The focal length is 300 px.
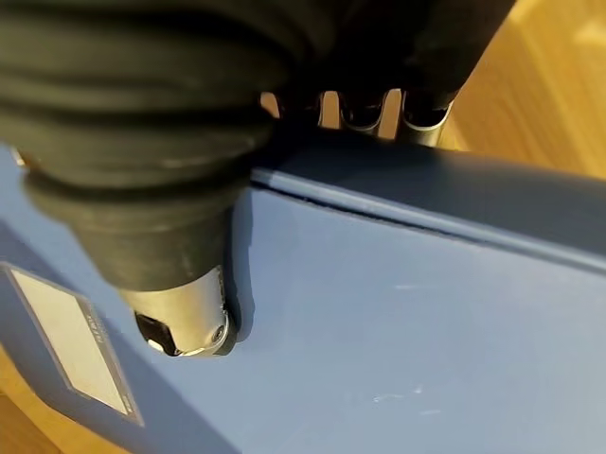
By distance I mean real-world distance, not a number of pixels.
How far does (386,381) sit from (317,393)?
2.7 cm

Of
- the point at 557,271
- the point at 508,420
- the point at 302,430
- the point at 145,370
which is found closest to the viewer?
the point at 557,271

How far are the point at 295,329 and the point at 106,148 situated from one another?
0.229 feet

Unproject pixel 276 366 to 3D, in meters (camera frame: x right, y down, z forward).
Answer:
(-0.004, 0.044, 0.104)

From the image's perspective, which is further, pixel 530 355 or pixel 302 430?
pixel 302 430

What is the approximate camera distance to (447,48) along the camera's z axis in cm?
7.2

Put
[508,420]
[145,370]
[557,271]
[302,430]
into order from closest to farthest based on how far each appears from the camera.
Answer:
[557,271], [508,420], [302,430], [145,370]

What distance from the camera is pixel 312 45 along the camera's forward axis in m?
0.063

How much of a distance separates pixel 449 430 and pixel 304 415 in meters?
0.049

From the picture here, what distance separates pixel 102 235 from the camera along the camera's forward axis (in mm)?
64

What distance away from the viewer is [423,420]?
94mm

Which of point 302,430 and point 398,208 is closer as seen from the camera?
point 398,208

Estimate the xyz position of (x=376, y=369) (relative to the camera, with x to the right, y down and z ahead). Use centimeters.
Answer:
(2.7, 3.9, 9.1)

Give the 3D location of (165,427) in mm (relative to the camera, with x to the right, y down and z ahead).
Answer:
(-65, 99, 159)

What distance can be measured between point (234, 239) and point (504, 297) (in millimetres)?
67

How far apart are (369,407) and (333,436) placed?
0.025 metres

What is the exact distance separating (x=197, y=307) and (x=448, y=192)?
70 mm

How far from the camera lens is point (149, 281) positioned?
0.239 feet

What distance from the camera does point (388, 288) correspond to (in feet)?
0.245

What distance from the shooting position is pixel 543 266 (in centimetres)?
6.0

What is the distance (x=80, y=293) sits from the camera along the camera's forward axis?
13.6 cm

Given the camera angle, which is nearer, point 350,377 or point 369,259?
point 369,259

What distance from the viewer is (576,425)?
0.244 feet
